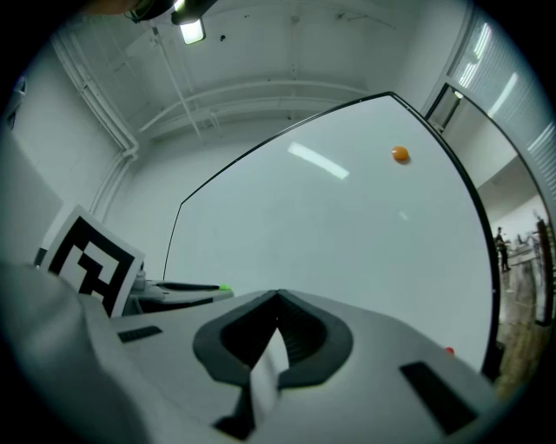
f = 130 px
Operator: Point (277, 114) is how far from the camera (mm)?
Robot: 1808
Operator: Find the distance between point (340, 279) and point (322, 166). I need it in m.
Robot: 0.212
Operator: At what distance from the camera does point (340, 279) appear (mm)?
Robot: 166
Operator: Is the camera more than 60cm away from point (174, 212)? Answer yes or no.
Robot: yes
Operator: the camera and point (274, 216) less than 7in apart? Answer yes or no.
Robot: no
